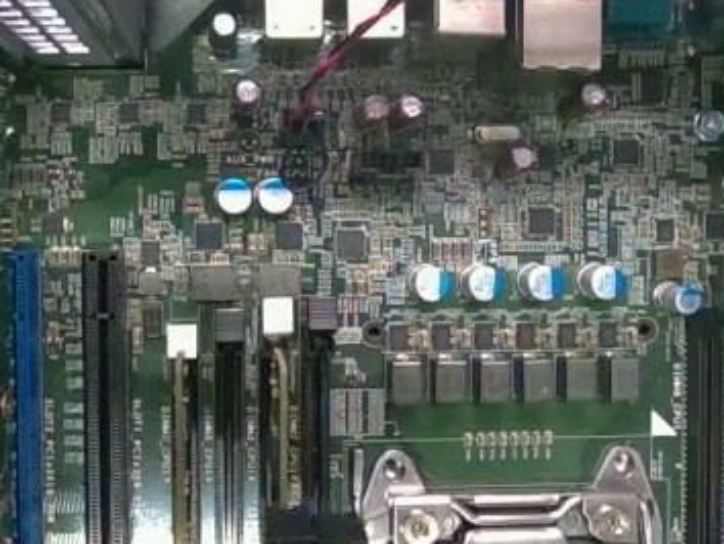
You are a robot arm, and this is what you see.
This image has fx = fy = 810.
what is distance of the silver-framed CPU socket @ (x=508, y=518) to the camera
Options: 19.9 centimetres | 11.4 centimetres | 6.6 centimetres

19.9 centimetres

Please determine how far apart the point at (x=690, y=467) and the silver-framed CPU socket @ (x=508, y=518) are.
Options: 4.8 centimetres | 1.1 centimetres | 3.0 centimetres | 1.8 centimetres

4.8 centimetres

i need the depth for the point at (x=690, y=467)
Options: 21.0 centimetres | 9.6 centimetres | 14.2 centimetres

21.0 centimetres

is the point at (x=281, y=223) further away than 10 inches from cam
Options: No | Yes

No

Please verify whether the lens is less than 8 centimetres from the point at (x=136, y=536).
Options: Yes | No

No

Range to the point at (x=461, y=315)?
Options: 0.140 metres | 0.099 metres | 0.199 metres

0.199 metres

